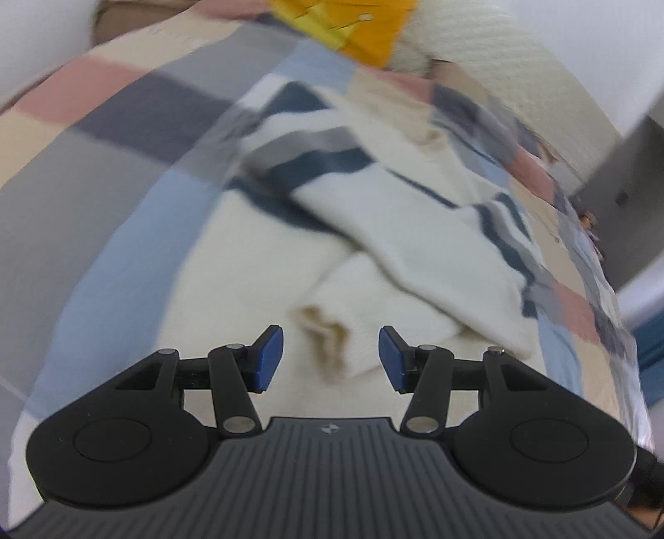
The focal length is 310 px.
Please compare the spot at pixel (353, 238) and the spot at pixel (105, 227) and say which is nearer to the camera.
=> The spot at pixel (105, 227).
is the spot at pixel (390, 249) nearer to camera compared to the spot at pixel (552, 278)
Return a boolean.
=> True
Estimate depth: the spot at pixel (538, 246).
=> 67.3 cm.
what is distance of the spot at pixel (124, 59) to the camera
=> 35.6 cm.
how far is it the spot at pixel (538, 246) to the spot at pixel (413, 428)
=> 79.2 cm.
Could you tell me how far apart the spot at pixel (390, 249) and the spot at pixel (552, 278) really are?
=> 54.6 cm.
depth from camera for the spot at pixel (413, 428)
=> 6.0 cm.
